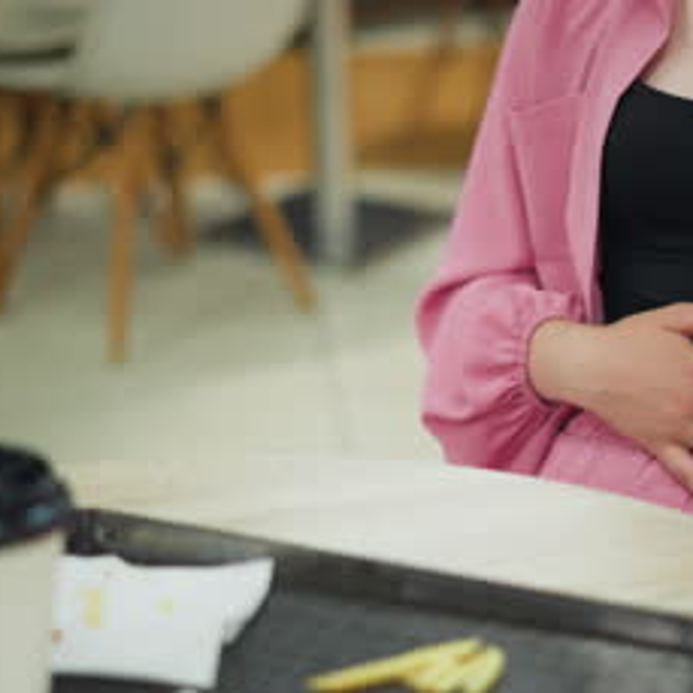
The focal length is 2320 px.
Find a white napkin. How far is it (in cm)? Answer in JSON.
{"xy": [152, 618], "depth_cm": 111.0}
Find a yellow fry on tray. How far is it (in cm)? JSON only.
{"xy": [388, 670], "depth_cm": 106.0}
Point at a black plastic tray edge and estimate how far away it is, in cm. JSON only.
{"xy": [413, 585], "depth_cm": 112.3}
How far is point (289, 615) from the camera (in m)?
1.115
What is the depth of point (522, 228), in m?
1.501
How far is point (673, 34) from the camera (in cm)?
144.5
